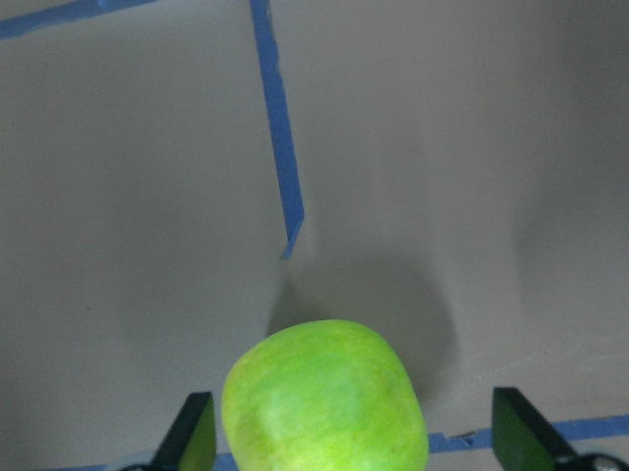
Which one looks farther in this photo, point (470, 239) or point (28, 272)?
point (28, 272)

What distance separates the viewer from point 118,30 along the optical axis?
0.725 feet

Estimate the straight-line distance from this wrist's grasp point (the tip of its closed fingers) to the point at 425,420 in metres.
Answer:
0.074

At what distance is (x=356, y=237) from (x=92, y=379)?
0.155 m

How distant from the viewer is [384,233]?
0.695 feet

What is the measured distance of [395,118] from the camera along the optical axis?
20.8cm

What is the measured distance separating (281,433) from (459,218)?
0.119m

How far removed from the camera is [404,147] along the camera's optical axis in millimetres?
208

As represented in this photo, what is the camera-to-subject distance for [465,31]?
20.2cm

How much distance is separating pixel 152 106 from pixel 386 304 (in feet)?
0.486

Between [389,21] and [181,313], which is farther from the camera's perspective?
[181,313]

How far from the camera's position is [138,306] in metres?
0.229

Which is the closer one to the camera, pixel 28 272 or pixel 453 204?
pixel 453 204

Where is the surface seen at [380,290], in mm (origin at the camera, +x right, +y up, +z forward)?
(28, -28, 214)

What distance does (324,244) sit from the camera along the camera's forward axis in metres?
0.216

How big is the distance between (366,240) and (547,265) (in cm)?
8.2

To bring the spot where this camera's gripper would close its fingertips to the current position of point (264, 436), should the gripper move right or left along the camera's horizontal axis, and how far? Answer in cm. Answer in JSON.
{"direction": "left", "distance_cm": 3.2}

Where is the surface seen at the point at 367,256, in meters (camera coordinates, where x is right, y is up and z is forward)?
(0.022, -0.011, 0.214)

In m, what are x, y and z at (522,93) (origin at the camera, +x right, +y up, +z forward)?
(0.089, 0.061, 0.201)

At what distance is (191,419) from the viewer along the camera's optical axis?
4.94 inches

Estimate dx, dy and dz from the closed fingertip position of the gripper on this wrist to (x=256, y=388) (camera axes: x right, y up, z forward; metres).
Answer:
(-0.036, -0.002, 0.020)

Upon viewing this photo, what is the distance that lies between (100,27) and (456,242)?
0.658 feet

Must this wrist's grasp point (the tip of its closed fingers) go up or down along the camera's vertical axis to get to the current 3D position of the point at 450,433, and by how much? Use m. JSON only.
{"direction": "down", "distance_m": 0.035}

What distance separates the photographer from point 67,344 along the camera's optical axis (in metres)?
0.234

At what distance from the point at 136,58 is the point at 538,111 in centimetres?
19.0
